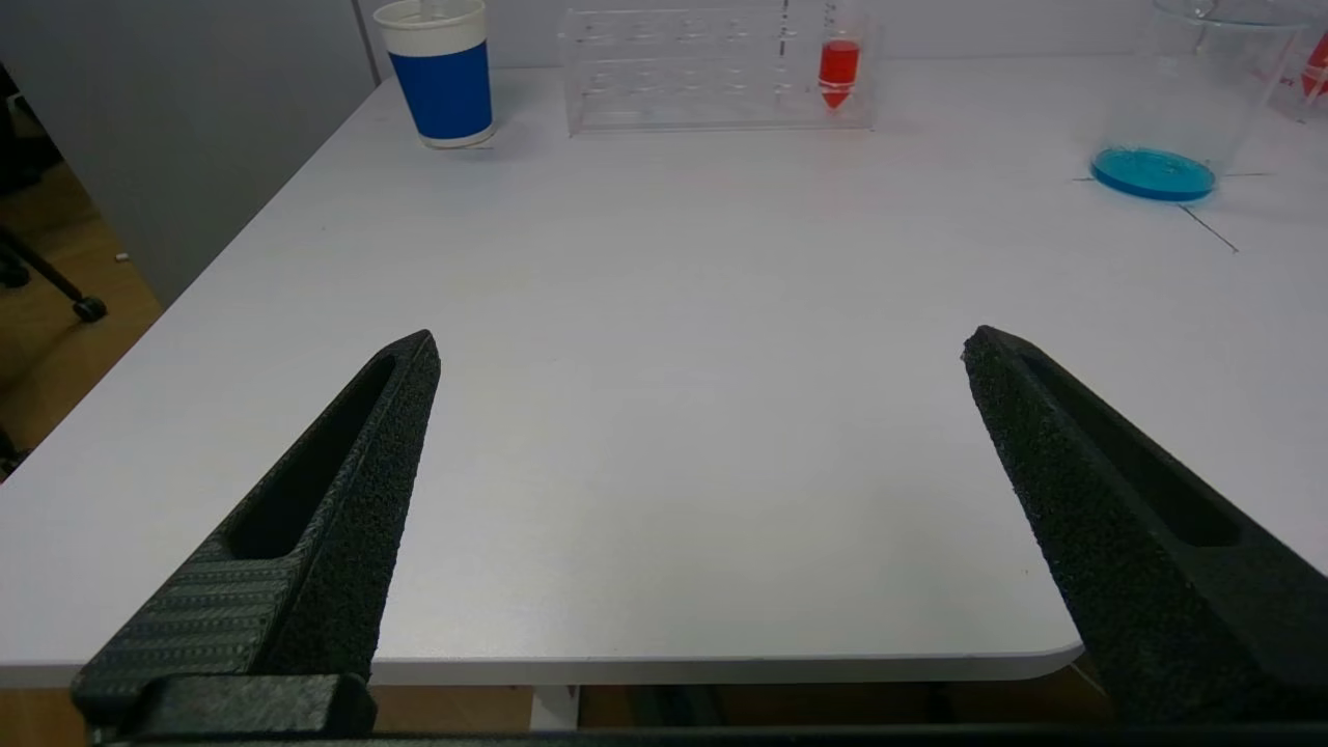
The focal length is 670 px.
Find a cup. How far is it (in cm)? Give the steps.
Position in the image: (436, 45)
Endpoints: (397, 76), (487, 69)
Apparent span = √((487 - 397)² + (76 - 69)²) = 90 px
Actual span ≈ 6.6 cm
Depth = focal length · actual span / apparent span = 670 · 6.6 / 90 = 49.1 cm
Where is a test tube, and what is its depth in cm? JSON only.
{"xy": [836, 71], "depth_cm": 50.6}
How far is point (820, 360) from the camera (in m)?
0.32
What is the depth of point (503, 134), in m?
0.55
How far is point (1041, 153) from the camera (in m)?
0.49
